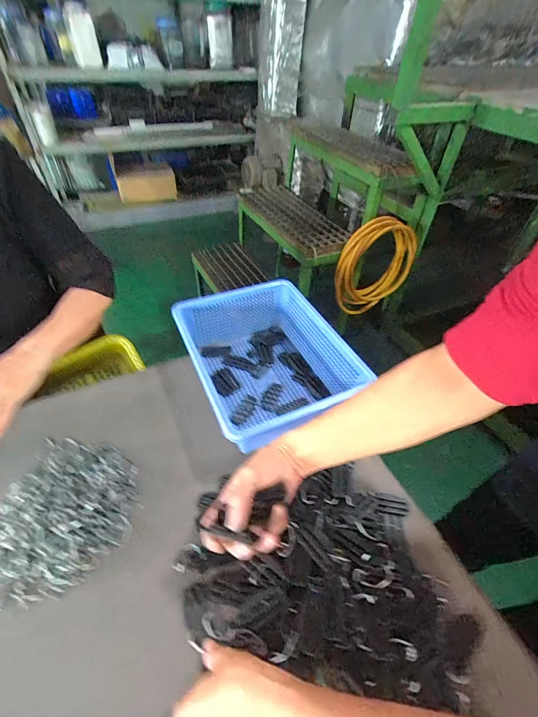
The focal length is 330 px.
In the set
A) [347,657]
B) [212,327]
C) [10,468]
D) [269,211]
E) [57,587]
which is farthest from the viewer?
[269,211]

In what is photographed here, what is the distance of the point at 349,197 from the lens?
6.628 ft

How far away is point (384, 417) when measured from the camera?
1.150ft

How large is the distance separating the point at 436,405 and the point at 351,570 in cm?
22.0

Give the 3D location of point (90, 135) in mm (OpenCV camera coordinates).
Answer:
(-1035, -1298, 1896)

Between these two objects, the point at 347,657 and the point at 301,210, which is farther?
the point at 301,210

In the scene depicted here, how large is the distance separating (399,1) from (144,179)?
1.767m

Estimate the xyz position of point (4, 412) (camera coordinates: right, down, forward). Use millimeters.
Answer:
(-365, 75, 451)

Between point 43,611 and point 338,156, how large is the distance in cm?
161.9

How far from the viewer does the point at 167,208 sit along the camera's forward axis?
2.501 m

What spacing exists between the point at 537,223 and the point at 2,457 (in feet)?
8.201

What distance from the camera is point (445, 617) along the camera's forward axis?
371mm

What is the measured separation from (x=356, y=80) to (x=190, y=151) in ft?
3.967

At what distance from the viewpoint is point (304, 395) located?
588 millimetres

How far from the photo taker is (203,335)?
0.640 metres

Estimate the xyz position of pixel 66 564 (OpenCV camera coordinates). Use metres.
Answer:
(-0.239, 0.242, 0.384)

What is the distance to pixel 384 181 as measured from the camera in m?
1.190

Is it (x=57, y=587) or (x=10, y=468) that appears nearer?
(x=57, y=587)

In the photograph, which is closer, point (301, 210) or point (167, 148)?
point (301, 210)

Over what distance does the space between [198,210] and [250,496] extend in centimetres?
270.2

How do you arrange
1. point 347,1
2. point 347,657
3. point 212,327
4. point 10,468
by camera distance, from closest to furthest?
point 347,657, point 10,468, point 212,327, point 347,1

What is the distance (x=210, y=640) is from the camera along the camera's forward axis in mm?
345

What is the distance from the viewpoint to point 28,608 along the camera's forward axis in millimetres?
364
